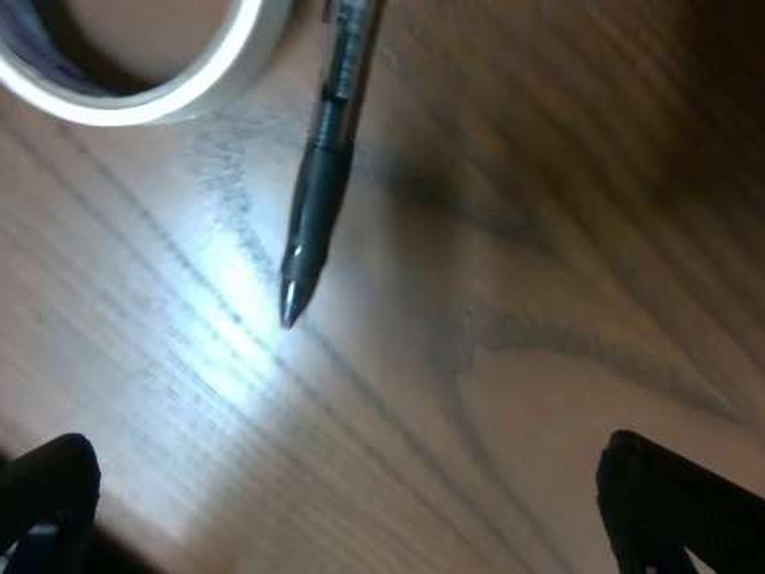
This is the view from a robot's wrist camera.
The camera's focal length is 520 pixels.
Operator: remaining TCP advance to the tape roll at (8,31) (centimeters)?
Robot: 8.4cm
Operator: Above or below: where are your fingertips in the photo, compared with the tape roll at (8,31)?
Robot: below
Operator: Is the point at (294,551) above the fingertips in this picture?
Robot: no
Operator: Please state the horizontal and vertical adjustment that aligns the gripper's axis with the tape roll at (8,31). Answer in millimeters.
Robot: left 92mm and up 76mm
